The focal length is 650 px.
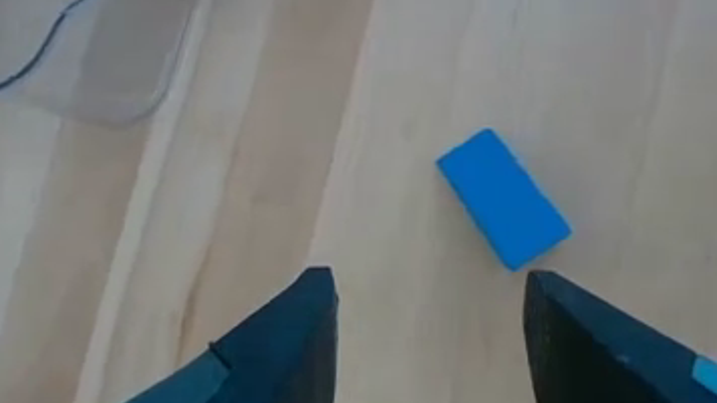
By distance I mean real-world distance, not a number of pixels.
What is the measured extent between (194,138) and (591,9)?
0.679 feet

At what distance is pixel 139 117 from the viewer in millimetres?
337

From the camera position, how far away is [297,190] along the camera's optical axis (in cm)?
32.2

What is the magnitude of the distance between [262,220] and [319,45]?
3.64 inches

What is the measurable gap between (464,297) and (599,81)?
122 mm

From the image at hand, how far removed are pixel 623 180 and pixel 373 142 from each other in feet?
0.393

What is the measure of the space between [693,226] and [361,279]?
0.156 m

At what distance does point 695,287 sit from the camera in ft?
0.966

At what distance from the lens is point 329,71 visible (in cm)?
32.7

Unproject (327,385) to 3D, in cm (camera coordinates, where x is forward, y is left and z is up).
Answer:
(9.3, 0.4, -2.6)

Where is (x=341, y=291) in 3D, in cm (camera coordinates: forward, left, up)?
(31.5, 0.8, -4.3)

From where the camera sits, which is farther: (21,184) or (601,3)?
(21,184)

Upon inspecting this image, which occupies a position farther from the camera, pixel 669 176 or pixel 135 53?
pixel 135 53

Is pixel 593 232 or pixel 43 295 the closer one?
pixel 593 232

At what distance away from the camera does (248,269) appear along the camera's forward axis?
322mm

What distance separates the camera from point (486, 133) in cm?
30.9

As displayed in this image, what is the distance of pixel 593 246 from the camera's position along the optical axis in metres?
0.302

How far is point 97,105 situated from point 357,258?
158mm

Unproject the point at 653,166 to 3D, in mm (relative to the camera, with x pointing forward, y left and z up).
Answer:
(302, -138, 17)

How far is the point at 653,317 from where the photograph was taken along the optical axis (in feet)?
0.970

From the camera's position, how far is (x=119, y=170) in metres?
0.336
